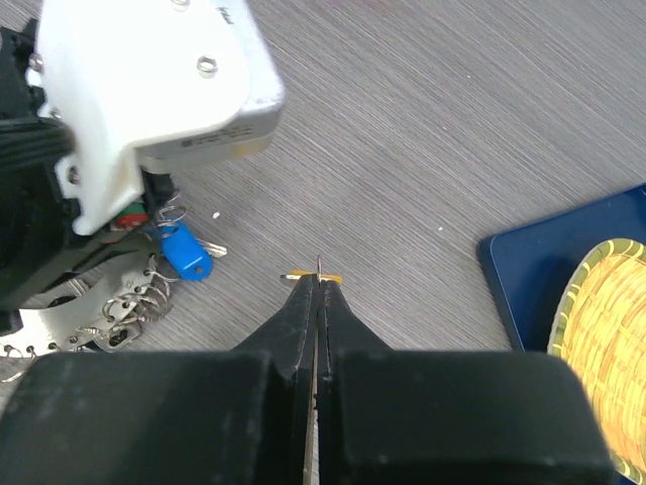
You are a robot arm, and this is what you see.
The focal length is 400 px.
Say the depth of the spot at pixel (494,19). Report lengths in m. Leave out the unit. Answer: 0.383
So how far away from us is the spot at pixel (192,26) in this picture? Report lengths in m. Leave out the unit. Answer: 0.094
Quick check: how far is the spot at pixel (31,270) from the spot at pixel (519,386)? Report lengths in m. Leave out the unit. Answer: 0.144
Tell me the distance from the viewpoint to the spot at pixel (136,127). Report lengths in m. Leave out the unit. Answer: 0.094
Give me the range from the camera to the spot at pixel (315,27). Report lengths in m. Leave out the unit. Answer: 0.330
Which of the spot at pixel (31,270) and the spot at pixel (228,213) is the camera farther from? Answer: spot at pixel (228,213)
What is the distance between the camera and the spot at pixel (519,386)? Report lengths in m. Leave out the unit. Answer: 0.032
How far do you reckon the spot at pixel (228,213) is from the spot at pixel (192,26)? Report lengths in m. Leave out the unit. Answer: 0.188
